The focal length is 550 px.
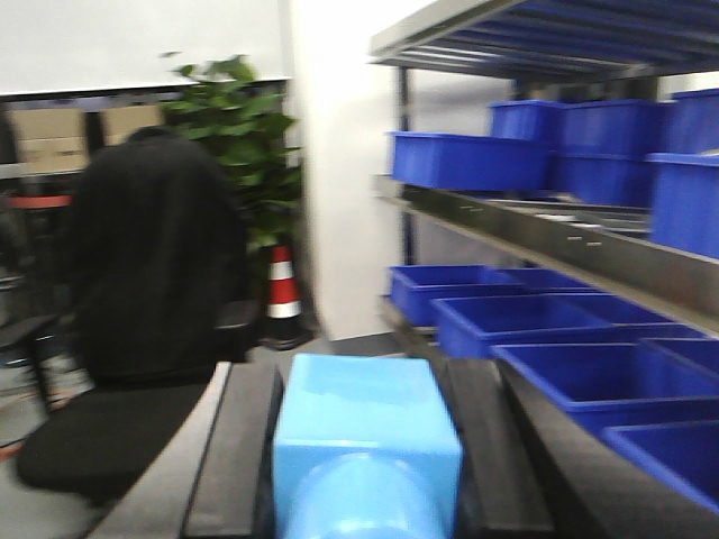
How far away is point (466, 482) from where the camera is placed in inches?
3.32

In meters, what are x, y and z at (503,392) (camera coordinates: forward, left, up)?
(0.100, -0.026, -0.025)

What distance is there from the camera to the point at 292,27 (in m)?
2.577

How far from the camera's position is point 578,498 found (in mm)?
71

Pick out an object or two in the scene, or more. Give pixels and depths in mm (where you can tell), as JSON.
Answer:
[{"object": "light blue block", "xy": [365, 426], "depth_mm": 90}, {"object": "potted plant", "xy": [235, 125], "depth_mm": 2620}, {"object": "striped traffic cone", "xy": [282, 295]}]

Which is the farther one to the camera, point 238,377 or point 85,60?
point 85,60

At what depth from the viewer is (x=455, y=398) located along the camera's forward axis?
0.098 metres

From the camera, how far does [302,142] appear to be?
2550mm

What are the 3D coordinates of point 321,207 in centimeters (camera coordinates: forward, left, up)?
(228.9, 14.8, 18.3)

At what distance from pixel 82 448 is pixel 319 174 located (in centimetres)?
136.3

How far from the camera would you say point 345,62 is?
2.164 meters

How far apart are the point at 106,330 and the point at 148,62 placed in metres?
1.983

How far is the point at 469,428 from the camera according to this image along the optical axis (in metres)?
0.092

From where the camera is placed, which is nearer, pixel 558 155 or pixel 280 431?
pixel 280 431

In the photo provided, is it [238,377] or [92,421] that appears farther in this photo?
[92,421]

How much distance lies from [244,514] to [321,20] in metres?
2.262

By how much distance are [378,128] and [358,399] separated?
2.174 m

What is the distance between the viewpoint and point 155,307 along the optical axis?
1.307m
